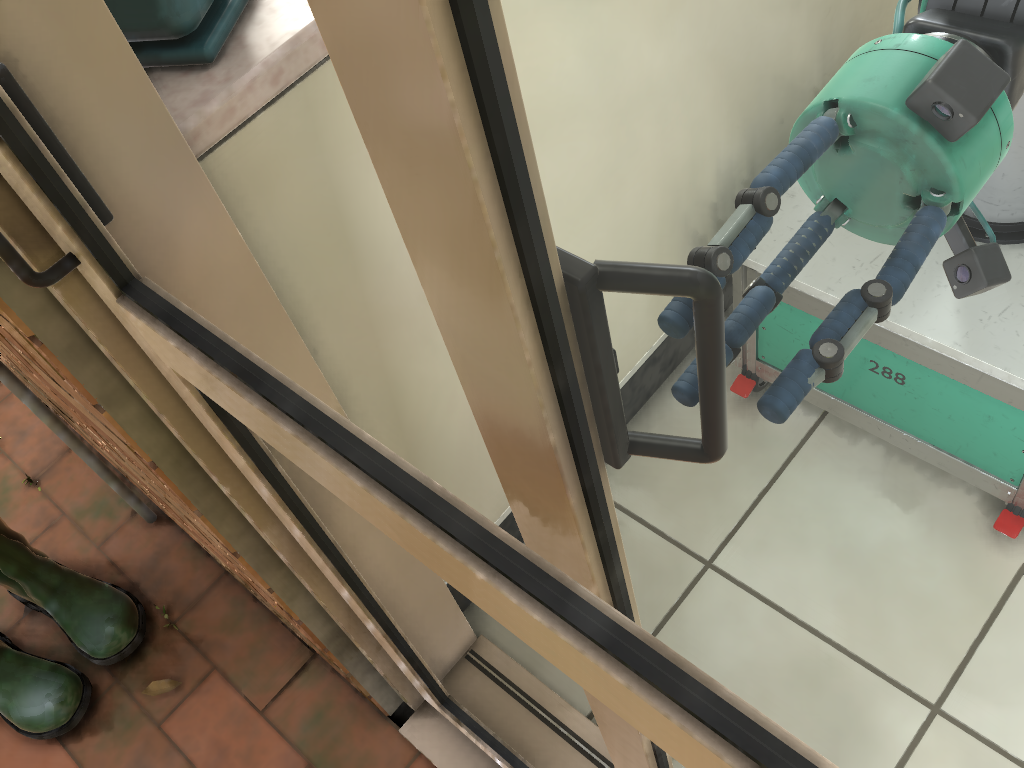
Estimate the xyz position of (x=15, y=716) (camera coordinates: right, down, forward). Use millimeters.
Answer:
(-736, 493, 1436)

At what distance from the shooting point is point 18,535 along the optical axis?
4.849 ft

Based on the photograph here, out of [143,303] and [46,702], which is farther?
[46,702]

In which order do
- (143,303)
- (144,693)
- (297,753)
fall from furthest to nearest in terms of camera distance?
(144,693) > (297,753) > (143,303)

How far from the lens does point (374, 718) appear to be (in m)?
1.373

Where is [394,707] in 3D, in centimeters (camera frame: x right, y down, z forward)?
(-16.6, 45.7, 136.7)

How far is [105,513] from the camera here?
1.683 m

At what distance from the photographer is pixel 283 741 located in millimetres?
1379

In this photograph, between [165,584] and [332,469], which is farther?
[165,584]

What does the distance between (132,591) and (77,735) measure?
230 mm

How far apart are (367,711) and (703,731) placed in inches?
42.12

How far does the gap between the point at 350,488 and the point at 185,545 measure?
3.895 ft

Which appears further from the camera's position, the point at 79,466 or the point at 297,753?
the point at 79,466

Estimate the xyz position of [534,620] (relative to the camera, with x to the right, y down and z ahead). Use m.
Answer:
(0.010, 0.110, 0.451)

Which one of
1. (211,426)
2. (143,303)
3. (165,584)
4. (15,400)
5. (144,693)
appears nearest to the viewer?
(143,303)

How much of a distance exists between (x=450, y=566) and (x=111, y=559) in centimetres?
131.0

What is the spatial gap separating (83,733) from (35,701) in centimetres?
8.5

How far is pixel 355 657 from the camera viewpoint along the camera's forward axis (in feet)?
4.016

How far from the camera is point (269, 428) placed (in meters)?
0.575

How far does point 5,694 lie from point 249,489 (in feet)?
2.728

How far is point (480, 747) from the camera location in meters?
1.295

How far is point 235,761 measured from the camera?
1376 mm

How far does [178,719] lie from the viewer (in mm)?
1430
